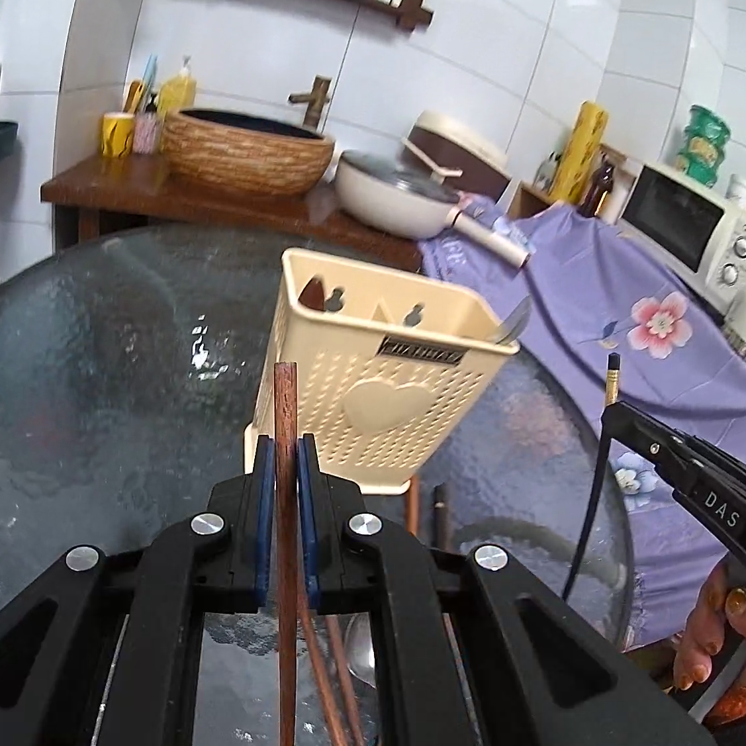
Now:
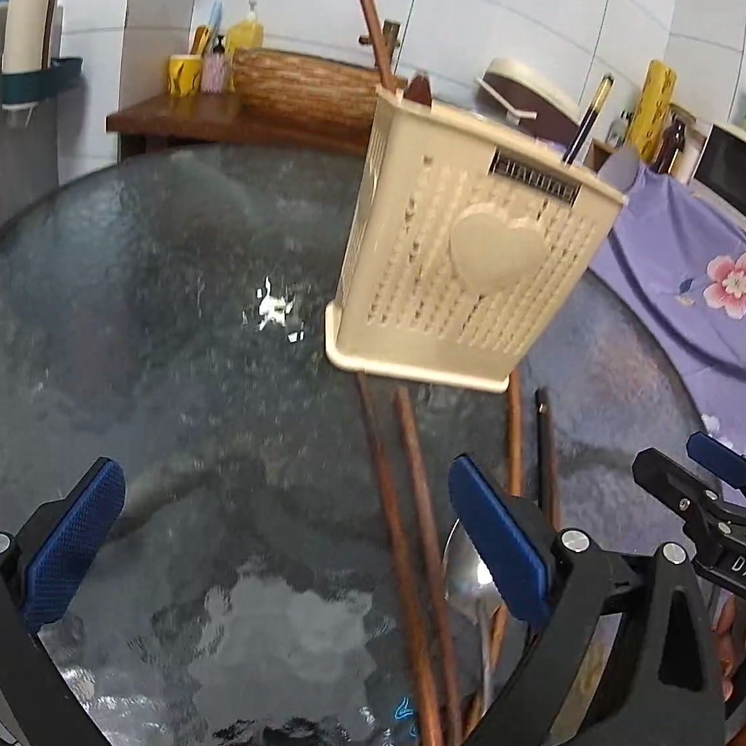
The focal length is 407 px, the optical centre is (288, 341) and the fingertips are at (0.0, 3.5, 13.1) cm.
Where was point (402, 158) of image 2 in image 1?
[299, 348]
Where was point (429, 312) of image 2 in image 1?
[330, 448]
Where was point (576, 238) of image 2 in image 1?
[463, 387]
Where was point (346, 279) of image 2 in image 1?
[260, 416]
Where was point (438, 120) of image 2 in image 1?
[329, 321]
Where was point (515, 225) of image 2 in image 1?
[403, 386]
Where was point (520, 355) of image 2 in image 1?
[417, 466]
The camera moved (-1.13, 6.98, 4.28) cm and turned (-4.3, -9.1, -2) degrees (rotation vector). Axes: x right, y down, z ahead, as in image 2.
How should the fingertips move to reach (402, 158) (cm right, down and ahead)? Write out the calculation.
In image 1: (299, 348)
Lens distortion: too large to triangulate
Estimated depth: about 15.9 cm
Right of the camera: about 4.9 cm
Down from the camera: about -7.9 cm
Offset = (right, down, depth) - fingertips = (4.9, -7.9, 15.9) - (0.0, 3.5, 13.1) = (4.9, -11.4, 2.8) cm
Would closing now pinch that exact spot? no
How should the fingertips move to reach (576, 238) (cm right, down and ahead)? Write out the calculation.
In image 1: (463, 387)
Lens distortion: too large to triangulate
Estimated depth: about 17.0 cm
Right of the camera: about 15.2 cm
Down from the camera: about -5.4 cm
Offset = (right, down, depth) - fingertips = (15.2, -5.4, 17.0) - (0.0, 3.5, 13.1) = (15.2, -8.9, 3.9) cm
Would closing now pinch that exact spot? no
